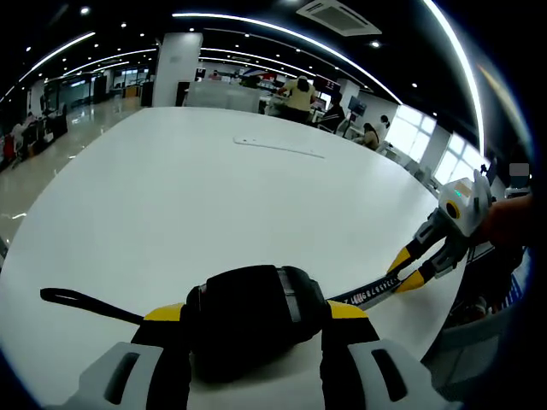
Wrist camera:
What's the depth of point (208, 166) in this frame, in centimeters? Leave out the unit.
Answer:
32
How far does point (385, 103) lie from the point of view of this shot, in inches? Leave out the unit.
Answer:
177
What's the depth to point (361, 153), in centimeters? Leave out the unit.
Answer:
92
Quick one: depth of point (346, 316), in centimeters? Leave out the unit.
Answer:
8
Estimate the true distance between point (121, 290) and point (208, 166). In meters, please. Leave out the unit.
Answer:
0.26
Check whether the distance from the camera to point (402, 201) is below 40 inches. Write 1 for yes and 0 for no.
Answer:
1
